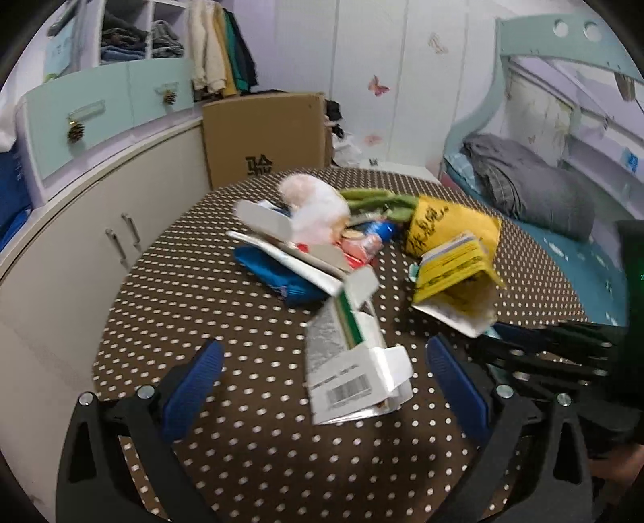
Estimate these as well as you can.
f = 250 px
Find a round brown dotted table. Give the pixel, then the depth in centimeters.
(201, 289), 20.7 cm

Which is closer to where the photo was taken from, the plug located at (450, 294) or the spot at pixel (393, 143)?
I can't see the plug here.

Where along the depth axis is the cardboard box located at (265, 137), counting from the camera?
around 77.8 cm

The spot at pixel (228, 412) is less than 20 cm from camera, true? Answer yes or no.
yes

